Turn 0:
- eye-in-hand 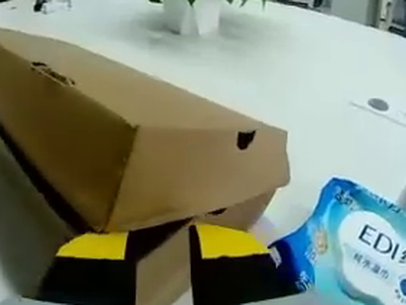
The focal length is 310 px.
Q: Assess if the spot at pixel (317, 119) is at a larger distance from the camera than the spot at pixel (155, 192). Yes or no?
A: yes
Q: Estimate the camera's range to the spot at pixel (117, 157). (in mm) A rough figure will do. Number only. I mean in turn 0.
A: 93
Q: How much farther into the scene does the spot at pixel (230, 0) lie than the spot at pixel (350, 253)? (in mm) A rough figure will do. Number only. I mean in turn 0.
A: 412
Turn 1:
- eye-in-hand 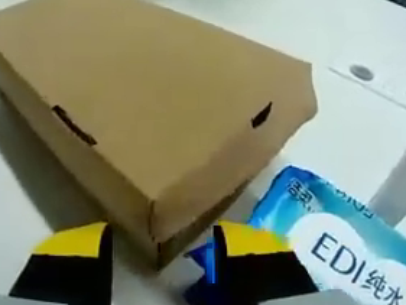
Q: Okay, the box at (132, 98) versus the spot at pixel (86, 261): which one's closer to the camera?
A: spot at pixel (86, 261)
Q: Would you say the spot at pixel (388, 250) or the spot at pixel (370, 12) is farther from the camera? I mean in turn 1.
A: spot at pixel (370, 12)
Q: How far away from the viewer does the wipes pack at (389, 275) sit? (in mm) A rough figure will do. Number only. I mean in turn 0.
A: 177
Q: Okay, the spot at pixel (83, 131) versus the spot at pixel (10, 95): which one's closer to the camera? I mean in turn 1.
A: spot at pixel (83, 131)
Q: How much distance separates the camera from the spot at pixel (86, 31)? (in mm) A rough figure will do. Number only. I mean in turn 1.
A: 212
